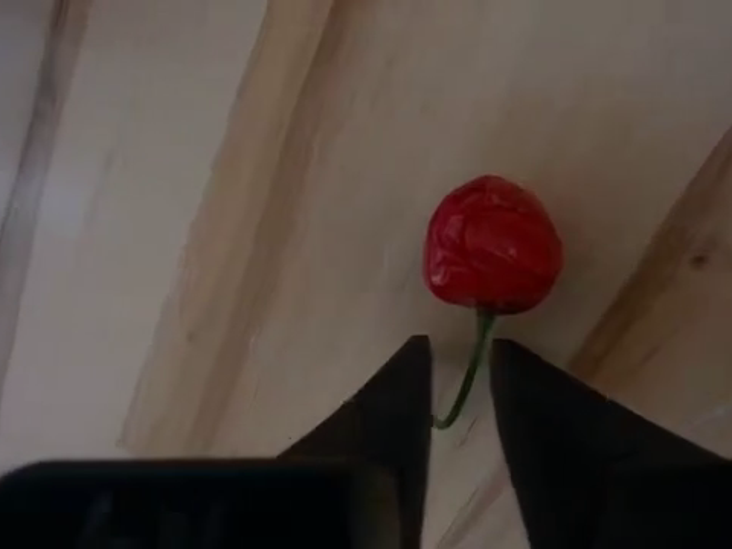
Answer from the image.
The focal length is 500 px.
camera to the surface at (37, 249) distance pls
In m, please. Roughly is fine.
0.14 m.
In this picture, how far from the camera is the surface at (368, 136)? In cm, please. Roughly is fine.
10 cm.
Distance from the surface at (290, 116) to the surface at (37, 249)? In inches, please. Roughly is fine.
3 in.
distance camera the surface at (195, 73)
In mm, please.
112 mm.
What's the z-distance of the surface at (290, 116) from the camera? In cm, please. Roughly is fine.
11 cm.
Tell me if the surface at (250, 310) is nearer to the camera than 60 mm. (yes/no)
No.
